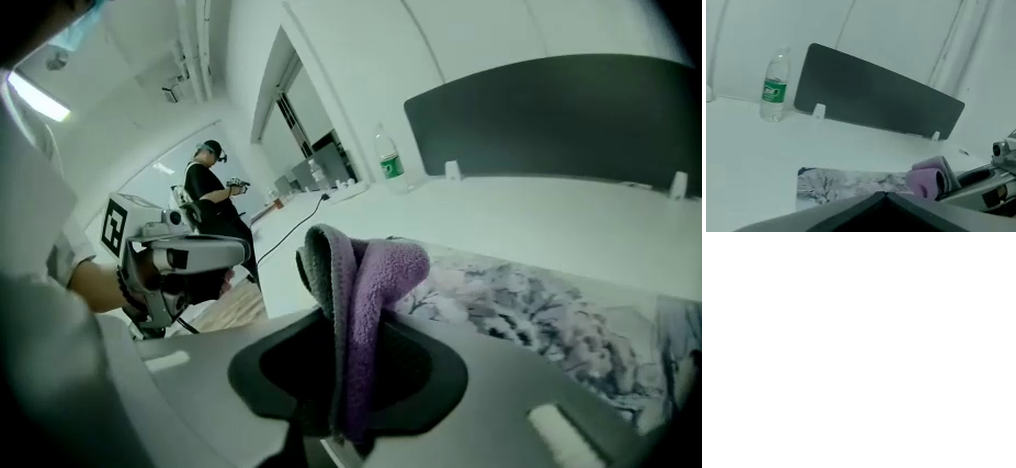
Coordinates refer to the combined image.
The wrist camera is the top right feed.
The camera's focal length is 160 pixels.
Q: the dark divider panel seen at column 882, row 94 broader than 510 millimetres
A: no
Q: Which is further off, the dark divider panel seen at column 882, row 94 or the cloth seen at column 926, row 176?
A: dark divider panel
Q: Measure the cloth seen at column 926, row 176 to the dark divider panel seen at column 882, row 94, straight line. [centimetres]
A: 46.7
